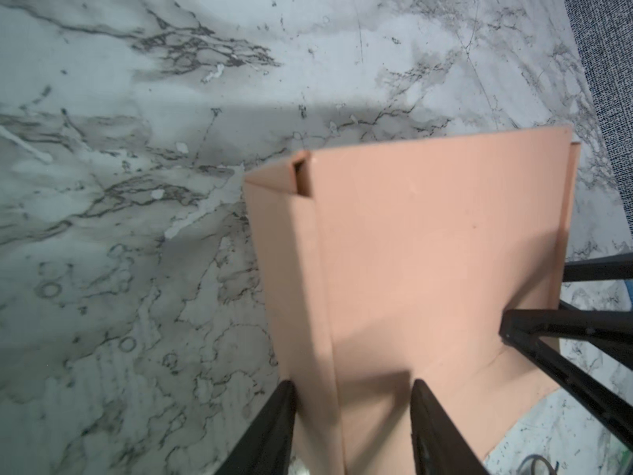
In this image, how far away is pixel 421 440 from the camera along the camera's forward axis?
0.249ft

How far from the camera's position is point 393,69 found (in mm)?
197

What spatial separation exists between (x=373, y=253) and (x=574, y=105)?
493mm

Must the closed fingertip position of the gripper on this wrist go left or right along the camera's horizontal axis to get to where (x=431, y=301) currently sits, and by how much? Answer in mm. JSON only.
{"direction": "right", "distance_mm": 30}

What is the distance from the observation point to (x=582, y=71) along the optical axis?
39.0cm

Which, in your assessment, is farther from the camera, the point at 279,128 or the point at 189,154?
the point at 279,128

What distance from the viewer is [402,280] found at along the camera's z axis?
0.278 feet

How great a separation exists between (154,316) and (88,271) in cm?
2.7

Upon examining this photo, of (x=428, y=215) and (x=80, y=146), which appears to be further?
(x=80, y=146)

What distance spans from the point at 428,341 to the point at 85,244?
0.434 ft

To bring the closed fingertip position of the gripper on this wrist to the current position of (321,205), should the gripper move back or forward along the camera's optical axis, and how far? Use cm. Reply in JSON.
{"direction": "back", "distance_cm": 2.6}

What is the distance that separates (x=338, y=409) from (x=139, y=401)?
0.078 m

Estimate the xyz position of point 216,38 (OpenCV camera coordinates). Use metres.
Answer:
(-0.050, -0.097, 0.147)

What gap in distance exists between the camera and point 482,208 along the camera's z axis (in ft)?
0.323

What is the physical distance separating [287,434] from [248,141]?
122 millimetres

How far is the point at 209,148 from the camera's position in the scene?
13.5 cm

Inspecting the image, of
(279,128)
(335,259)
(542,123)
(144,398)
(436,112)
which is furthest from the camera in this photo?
(542,123)

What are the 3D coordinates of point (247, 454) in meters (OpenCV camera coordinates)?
(-0.016, 0.048, 0.064)

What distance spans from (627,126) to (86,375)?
725 mm

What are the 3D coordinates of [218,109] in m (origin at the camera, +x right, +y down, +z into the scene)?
(-0.047, -0.059, 0.140)

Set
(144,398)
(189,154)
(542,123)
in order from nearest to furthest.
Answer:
1. (144,398)
2. (189,154)
3. (542,123)

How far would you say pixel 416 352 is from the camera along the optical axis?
9.2cm

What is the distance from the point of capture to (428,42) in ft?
0.727

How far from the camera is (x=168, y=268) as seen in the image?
0.119 metres

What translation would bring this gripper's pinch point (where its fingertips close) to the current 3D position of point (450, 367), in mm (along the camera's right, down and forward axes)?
(43, -1, 10)

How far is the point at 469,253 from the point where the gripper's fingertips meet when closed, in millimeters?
67

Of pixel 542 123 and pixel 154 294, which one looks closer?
pixel 154 294
